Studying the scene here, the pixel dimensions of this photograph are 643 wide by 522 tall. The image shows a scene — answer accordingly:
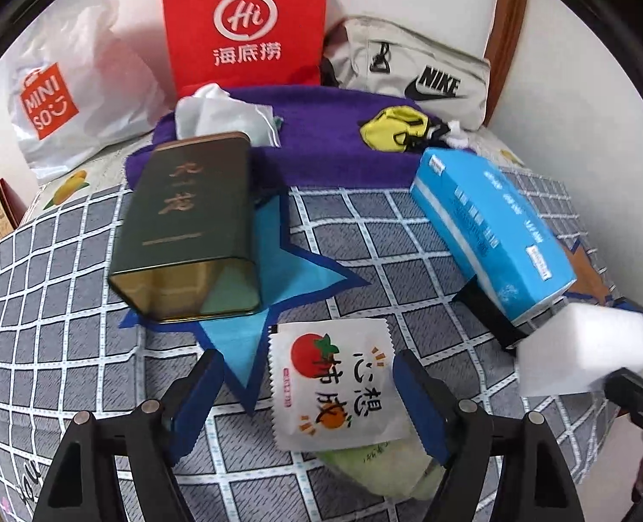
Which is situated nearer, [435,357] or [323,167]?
[435,357]

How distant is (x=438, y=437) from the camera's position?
0.203 feet

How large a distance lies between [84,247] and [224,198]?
0.16 meters

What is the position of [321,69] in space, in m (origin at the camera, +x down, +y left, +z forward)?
(-0.313, -0.004, 0.344)

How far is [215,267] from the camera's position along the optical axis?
0.11 metres

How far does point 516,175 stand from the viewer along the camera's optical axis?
31.0 cm

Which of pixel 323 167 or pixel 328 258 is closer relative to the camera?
pixel 328 258

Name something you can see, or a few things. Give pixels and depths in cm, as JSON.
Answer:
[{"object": "green pack", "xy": [382, 470], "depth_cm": 9.1}, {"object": "white sachet", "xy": [335, 382], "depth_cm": 11.1}]

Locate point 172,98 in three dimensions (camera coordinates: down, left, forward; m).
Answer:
(-0.271, 0.233, 0.315)

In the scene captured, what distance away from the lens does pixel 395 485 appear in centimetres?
8.5

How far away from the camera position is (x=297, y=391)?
10.7 cm

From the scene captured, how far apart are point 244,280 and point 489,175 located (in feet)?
0.70

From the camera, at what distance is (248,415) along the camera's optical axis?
0.12 m

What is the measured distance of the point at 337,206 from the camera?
0.22m

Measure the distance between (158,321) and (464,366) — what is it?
0.667 feet

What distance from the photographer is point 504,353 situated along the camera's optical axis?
15.3 centimetres

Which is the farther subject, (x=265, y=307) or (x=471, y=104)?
(x=471, y=104)

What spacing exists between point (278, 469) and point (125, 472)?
0.310 feet
